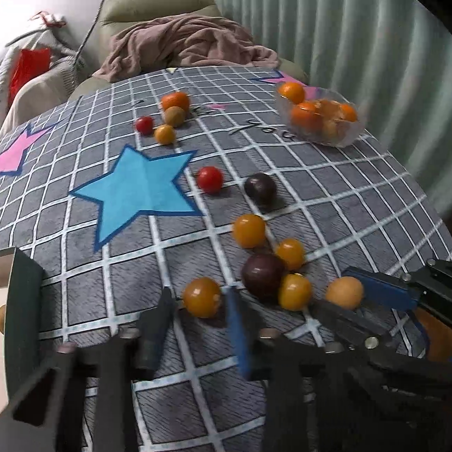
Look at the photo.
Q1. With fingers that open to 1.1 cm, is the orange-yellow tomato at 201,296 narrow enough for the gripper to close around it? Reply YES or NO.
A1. NO

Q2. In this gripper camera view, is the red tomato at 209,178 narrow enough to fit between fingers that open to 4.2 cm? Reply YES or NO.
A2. YES

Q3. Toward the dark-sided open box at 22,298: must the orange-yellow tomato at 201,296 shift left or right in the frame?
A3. left

